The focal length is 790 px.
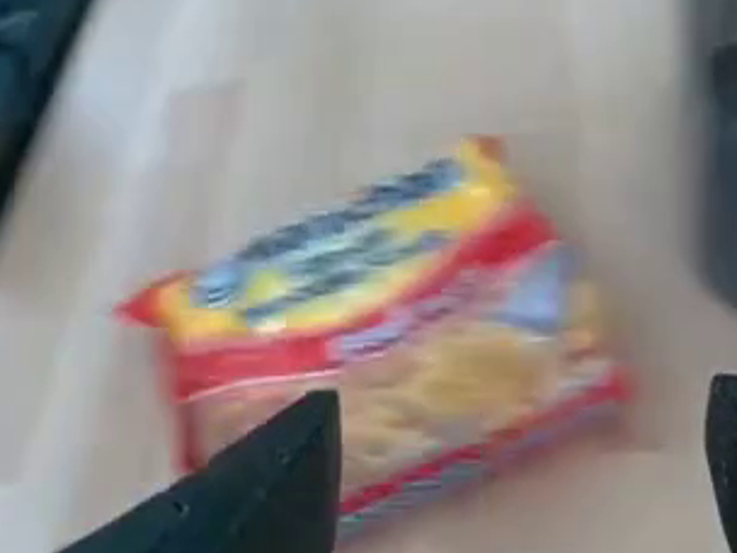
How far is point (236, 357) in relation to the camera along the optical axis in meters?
0.23

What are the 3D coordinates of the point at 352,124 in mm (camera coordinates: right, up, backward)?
(-5, 60, -317)

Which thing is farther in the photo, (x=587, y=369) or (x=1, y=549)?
(x=1, y=549)

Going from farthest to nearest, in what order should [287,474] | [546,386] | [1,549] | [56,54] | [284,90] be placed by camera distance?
[56,54]
[284,90]
[1,549]
[546,386]
[287,474]

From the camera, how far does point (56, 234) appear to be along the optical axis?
12.60 inches

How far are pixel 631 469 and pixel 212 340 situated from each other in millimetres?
128

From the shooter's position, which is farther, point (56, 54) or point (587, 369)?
point (56, 54)

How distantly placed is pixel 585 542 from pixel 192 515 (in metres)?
0.16

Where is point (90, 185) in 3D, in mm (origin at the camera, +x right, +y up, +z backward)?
(-112, 37, -332)

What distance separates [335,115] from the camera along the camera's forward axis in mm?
323

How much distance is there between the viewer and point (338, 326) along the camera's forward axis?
228 millimetres

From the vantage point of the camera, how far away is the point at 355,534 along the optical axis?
8.68 inches

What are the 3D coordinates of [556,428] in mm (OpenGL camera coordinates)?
(51, -41, -207)

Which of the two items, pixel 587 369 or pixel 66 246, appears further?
pixel 66 246

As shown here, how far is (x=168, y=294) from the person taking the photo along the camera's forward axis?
10.02 inches

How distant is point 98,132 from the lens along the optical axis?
1.149 feet

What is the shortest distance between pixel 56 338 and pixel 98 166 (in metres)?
0.08

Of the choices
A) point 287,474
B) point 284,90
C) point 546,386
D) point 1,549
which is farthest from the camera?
point 284,90

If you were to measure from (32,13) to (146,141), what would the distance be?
0.12m

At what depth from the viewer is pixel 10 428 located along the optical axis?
0.27 m

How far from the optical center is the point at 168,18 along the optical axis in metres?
0.39

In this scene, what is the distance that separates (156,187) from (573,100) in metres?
0.17

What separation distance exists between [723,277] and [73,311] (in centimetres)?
22.7
